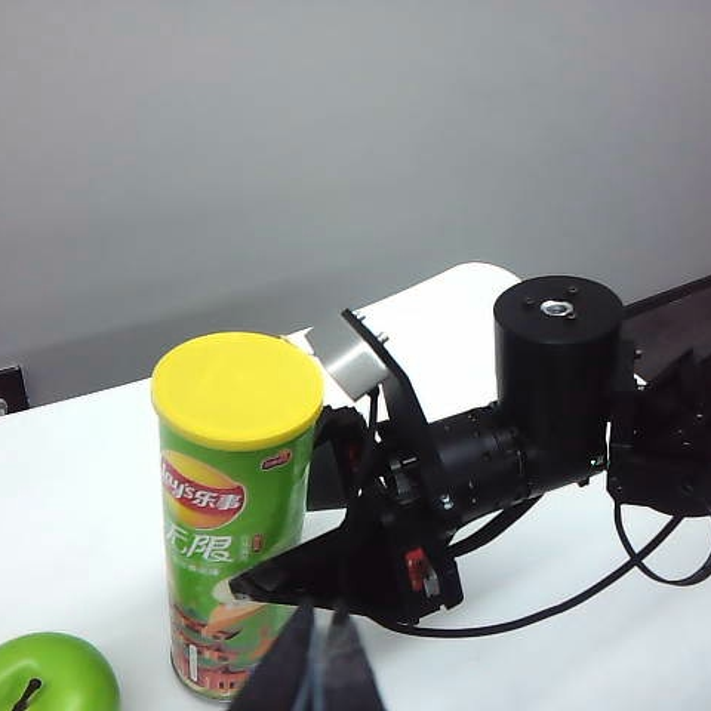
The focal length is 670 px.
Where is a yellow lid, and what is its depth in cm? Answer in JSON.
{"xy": [233, 391], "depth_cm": 27.8}
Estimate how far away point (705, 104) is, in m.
1.363
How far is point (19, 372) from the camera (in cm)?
88.1
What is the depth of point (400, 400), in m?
0.306
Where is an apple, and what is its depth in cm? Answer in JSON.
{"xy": [45, 670], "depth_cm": 31.8}
